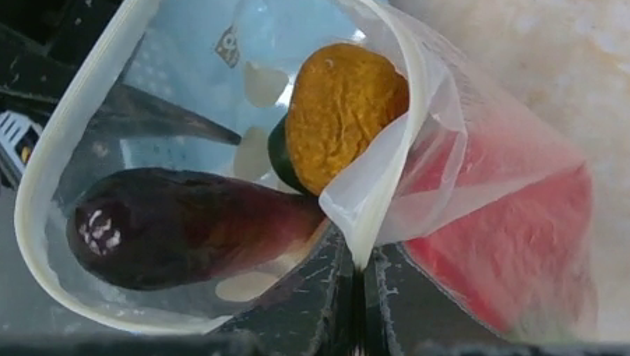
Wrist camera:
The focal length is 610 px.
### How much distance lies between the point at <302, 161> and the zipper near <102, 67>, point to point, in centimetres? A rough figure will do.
8

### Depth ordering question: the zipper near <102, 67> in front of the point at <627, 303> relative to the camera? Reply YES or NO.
YES.

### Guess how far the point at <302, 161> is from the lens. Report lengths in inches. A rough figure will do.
10

